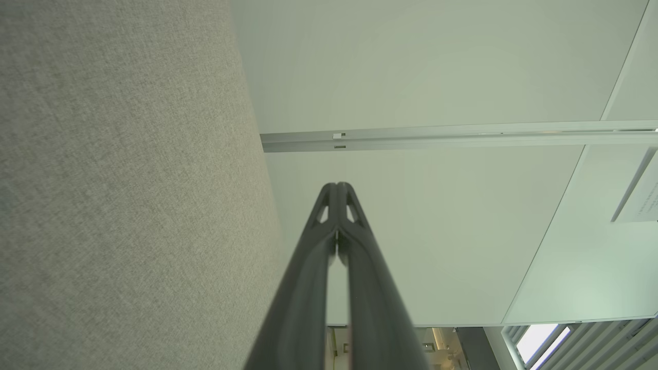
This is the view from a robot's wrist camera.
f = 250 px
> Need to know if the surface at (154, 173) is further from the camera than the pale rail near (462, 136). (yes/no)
No
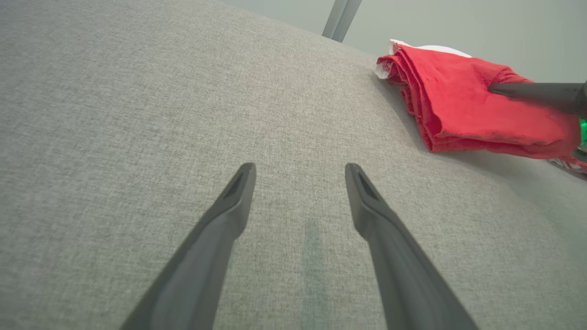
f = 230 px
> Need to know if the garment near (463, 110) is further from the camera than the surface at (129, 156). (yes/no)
Yes
